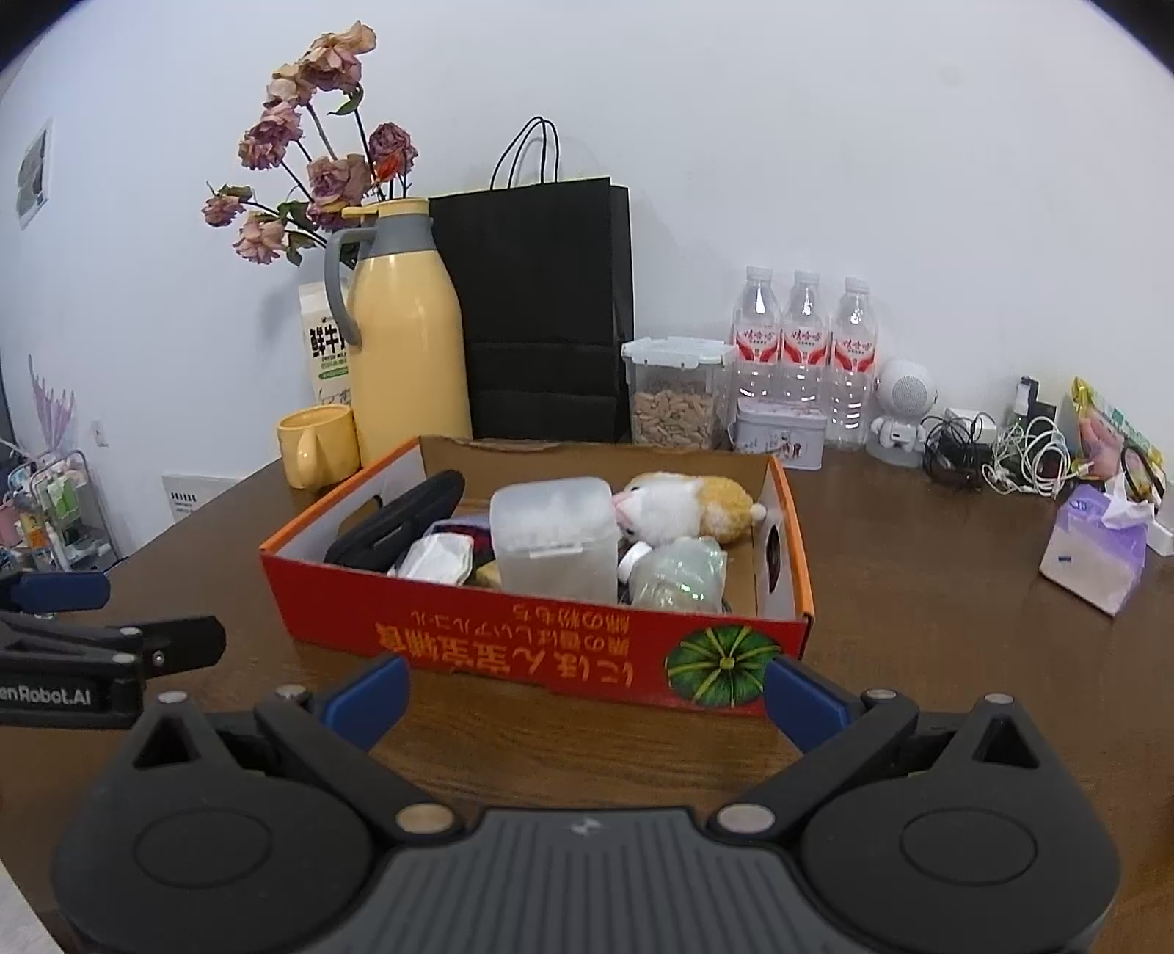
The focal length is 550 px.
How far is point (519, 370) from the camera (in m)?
0.651
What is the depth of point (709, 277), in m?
0.641
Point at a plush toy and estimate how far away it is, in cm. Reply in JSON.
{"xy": [690, 505], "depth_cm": 33.9}
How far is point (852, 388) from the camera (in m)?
0.607
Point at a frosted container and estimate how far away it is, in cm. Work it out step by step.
Position in the image: (555, 539)
Opposite edges: (492, 540), (618, 540)
Size in pixels = 618 - 492 = 126 px
Physical size ≈ 6.4 cm
Depth = focal length × physical size / size in pixels = 550 × 6.4 / 126 = 27.9 cm
